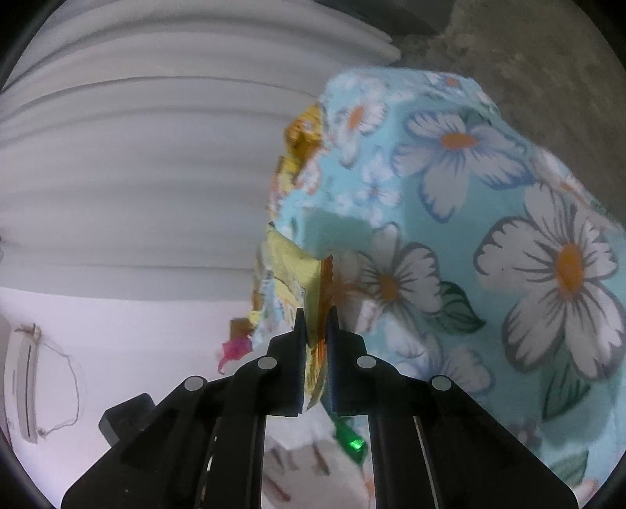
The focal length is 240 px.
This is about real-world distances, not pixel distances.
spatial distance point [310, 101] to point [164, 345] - 57.4 inches
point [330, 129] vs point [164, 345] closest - point [330, 129]
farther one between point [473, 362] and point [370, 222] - point [370, 222]
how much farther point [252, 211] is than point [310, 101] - 11.4 inches
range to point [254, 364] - 2.9 inches
